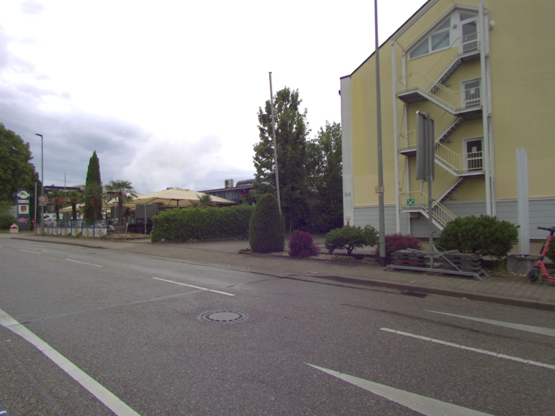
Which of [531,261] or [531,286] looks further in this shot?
[531,261]

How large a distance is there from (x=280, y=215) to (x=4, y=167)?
63.5 metres

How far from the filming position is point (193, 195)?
96.3 ft

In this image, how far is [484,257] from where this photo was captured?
8.90 m

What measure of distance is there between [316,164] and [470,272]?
23639 mm

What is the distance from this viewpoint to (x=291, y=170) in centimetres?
2674

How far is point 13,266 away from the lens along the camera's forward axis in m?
11.2

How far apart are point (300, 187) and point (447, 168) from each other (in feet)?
36.4

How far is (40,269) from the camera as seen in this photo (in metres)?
10.4

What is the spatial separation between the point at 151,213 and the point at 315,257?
49.4 ft

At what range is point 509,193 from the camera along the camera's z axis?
19199mm

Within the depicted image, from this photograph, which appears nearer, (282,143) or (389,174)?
(389,174)

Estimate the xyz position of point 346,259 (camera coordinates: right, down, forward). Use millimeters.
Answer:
(2326, 1711, 12271)

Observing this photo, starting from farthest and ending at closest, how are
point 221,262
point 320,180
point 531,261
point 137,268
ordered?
point 320,180
point 221,262
point 137,268
point 531,261

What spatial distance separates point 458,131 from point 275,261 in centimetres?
1420

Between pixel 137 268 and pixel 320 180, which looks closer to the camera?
pixel 137 268

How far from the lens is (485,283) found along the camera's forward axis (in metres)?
8.26

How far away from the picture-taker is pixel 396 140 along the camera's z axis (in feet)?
68.0

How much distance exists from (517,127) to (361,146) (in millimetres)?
8353

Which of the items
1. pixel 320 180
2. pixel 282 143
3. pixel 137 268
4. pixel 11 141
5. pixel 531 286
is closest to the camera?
pixel 531 286

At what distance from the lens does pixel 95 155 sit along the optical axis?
2817 centimetres

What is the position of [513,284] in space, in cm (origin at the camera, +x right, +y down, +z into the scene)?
(515, 163, 816)

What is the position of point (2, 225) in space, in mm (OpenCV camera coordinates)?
(-32592, 2057, 39566)
